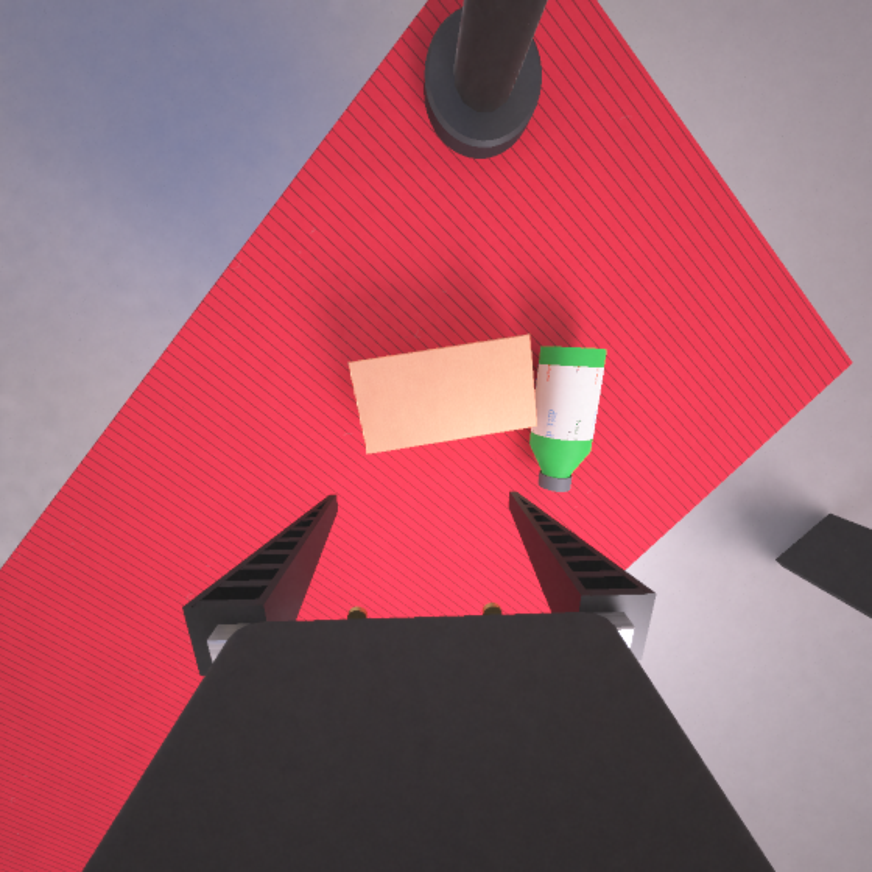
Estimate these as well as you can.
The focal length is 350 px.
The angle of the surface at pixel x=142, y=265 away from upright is 90 deg.
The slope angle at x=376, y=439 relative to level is 0 deg.
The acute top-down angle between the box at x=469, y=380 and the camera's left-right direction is 9 deg.
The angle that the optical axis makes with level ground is 76 deg.
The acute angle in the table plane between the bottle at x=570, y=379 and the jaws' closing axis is 87 deg.
